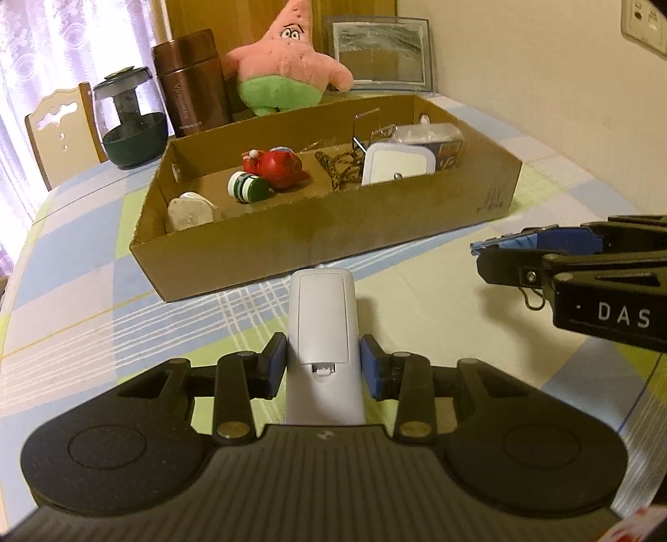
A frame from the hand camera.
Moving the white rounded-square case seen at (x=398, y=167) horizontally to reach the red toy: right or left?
Left
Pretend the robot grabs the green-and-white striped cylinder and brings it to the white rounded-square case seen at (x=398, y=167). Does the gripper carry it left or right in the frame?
Right
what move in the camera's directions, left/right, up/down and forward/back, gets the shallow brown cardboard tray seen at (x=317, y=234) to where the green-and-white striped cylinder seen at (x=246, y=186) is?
Left: 7.2 cm, then up: 5.5 cm, then forward: 7.1 cm
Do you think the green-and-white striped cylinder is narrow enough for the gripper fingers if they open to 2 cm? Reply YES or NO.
NO
